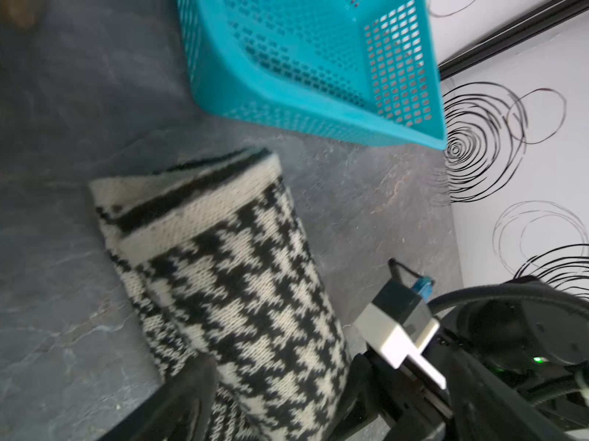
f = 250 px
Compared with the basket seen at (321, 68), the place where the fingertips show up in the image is lower.
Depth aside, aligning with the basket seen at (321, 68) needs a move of 1.1 cm left and 11.0 cm up.
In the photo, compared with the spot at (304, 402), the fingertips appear higher.
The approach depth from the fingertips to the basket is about 30.6 cm.
